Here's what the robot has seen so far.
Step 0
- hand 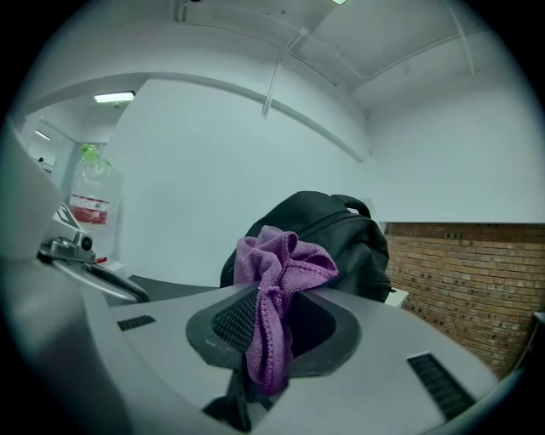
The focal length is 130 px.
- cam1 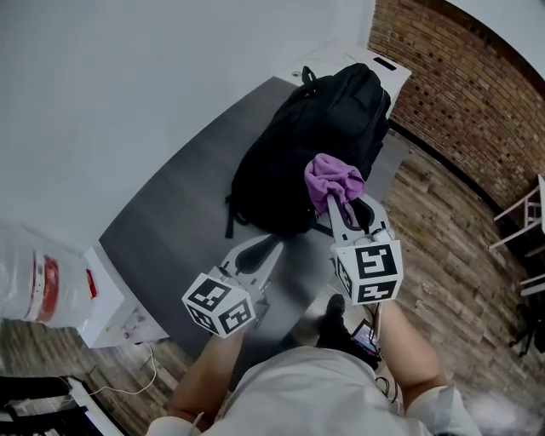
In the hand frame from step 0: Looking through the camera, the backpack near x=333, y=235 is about 13.4 centimetres away.
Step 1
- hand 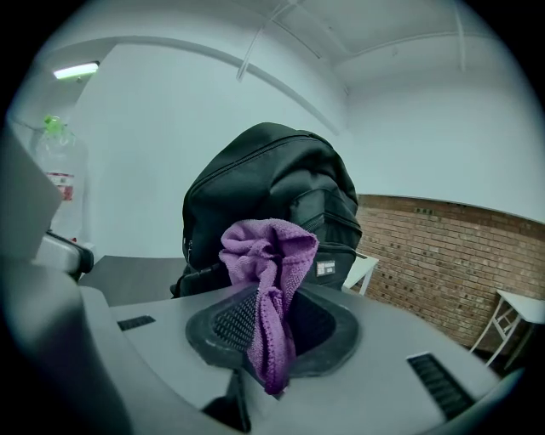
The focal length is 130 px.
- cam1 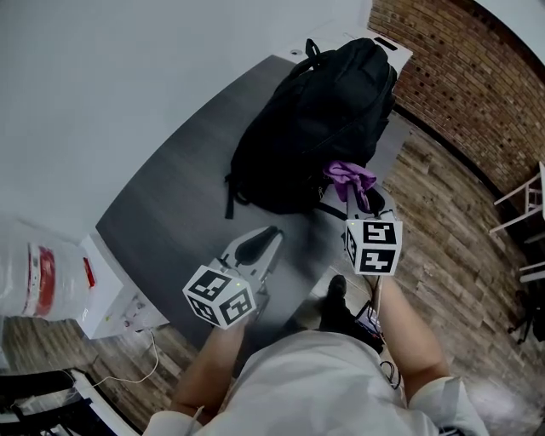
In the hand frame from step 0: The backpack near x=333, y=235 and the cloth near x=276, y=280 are 8.0 centimetres apart.
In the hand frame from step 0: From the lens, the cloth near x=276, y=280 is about 9.4 centimetres away.
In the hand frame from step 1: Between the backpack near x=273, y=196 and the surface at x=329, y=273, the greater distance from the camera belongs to the surface at x=329, y=273.
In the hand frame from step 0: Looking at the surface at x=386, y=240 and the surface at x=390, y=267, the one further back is the surface at x=390, y=267.
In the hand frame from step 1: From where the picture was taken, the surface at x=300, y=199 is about 12.4 centimetres away.
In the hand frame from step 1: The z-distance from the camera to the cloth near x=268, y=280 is 9.4 centimetres.
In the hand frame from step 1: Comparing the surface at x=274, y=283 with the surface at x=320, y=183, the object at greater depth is the surface at x=320, y=183.
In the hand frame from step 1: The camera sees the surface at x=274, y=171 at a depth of 11.0 centimetres.
